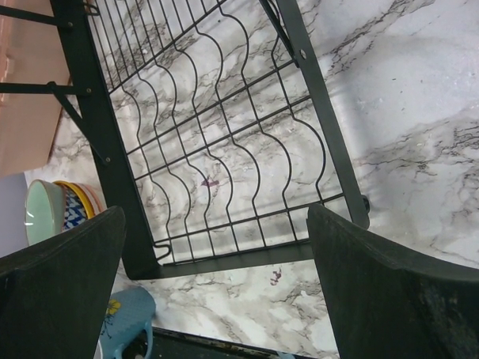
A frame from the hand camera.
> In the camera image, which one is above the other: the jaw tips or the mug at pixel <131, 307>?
The jaw tips
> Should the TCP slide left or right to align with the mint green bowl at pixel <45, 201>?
Left
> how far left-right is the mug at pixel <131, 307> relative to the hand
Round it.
Left 14cm
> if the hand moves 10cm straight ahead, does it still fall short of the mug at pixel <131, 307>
No
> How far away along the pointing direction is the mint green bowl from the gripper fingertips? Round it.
About 16cm
